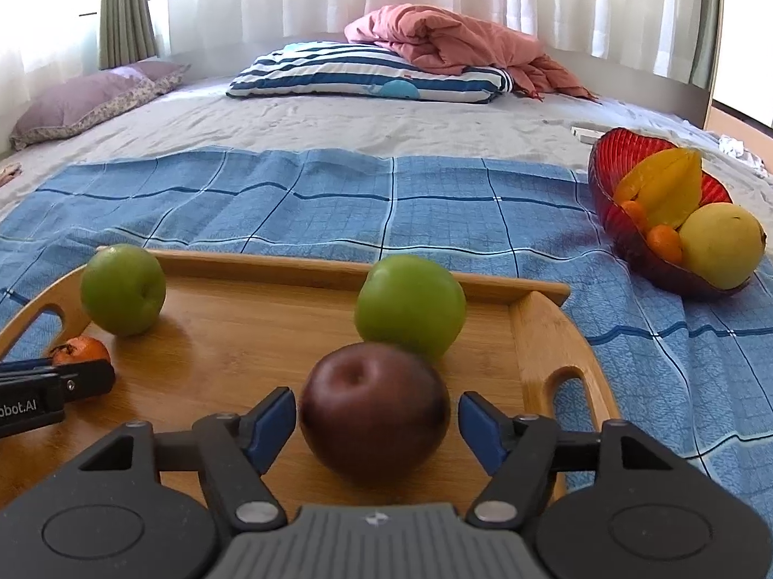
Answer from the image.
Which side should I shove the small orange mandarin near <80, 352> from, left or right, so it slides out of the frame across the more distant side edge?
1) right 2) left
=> 2
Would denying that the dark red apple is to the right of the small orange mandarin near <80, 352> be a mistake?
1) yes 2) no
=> 1
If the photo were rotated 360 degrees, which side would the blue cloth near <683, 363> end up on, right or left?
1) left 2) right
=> 2
